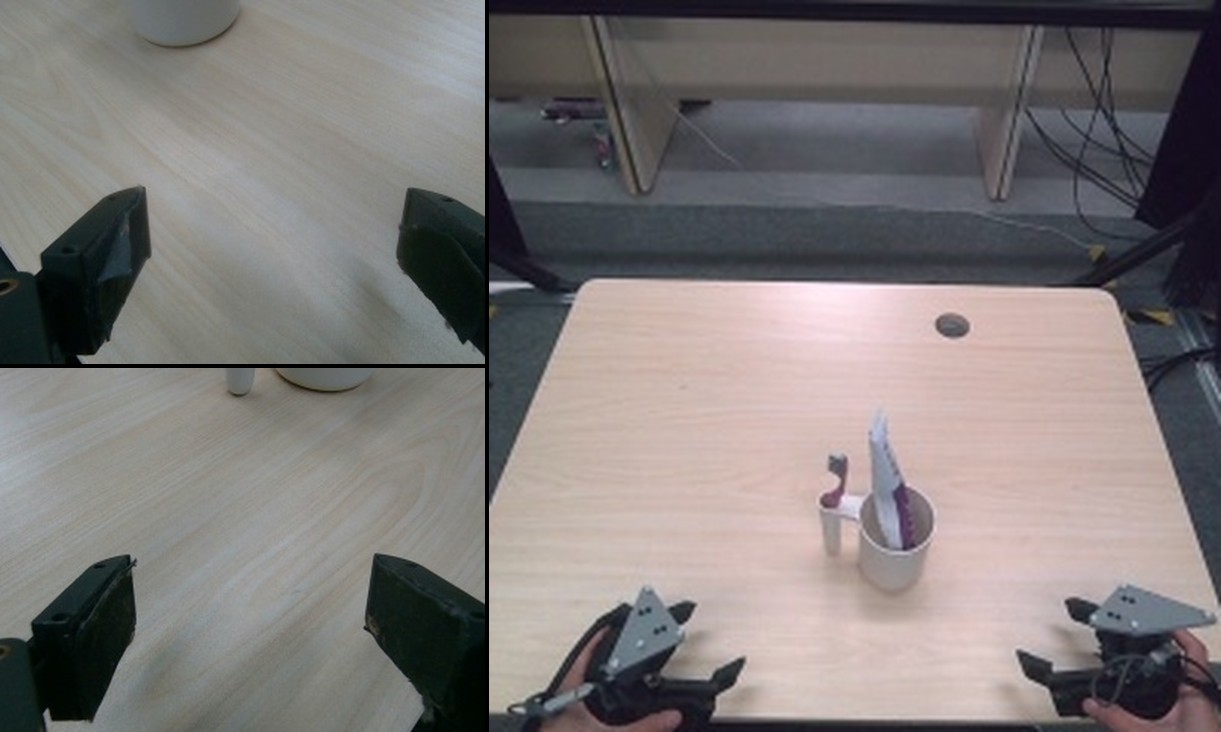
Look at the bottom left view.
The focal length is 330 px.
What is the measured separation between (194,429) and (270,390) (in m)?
0.063

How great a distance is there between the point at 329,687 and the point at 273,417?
0.502ft

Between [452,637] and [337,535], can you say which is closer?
[452,637]

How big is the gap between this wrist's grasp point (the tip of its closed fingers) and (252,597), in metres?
0.023

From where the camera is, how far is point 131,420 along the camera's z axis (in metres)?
0.190

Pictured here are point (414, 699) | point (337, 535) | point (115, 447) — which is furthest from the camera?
point (115, 447)

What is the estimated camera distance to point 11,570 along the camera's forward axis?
0.433ft

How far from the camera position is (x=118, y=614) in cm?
8.2

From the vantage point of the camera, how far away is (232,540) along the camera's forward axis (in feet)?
0.488

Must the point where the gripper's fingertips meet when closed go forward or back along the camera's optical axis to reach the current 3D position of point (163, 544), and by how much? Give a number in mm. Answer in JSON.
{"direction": "forward", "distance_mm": 31}

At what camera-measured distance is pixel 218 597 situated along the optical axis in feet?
0.436

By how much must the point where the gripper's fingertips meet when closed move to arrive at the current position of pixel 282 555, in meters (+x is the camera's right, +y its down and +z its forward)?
(0.014, -0.005, 0.032)

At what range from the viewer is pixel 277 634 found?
0.127 meters

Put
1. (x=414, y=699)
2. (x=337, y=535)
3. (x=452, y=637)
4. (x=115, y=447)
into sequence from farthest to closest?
(x=115, y=447), (x=337, y=535), (x=414, y=699), (x=452, y=637)

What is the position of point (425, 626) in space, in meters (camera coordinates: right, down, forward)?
(0.041, 0.017, 0.075)

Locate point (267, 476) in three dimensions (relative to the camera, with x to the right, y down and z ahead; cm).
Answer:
(1.3, -3.8, 17.2)

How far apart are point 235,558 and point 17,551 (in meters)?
0.095

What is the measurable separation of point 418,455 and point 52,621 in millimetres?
199

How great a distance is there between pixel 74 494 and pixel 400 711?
16.5 centimetres

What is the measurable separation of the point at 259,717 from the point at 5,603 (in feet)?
0.348

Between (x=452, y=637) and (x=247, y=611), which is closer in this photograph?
(x=452, y=637)

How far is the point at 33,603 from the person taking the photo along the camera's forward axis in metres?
0.125

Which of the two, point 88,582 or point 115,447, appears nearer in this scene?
point 88,582

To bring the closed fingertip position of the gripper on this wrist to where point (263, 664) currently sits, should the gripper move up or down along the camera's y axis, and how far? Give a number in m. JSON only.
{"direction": "down", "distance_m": 0.034}

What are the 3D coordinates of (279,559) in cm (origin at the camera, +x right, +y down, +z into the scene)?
(1.6, 0.4, 14.5)

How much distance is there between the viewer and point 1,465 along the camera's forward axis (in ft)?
0.536

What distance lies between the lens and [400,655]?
0.276 ft
